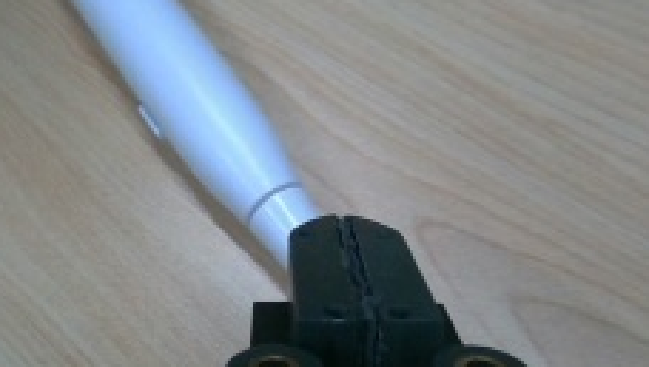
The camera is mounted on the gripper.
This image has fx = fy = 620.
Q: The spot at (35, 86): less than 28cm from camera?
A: Yes
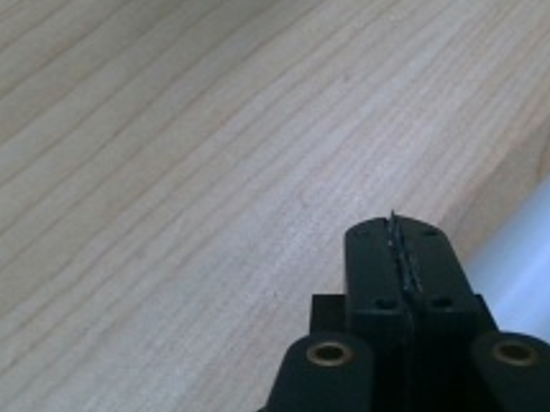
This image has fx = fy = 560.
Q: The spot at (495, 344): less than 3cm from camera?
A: No
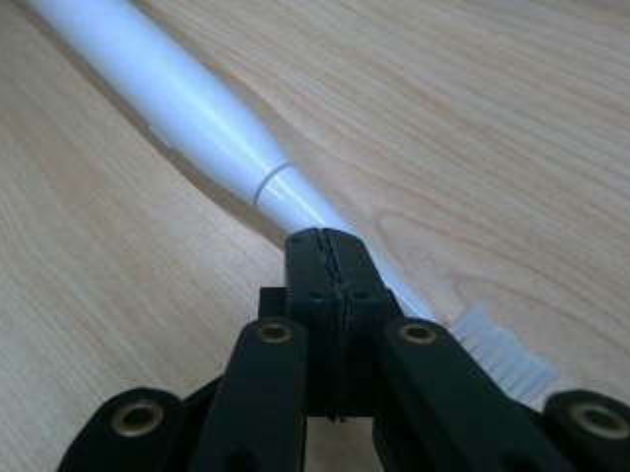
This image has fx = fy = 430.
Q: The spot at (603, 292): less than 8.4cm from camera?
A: No
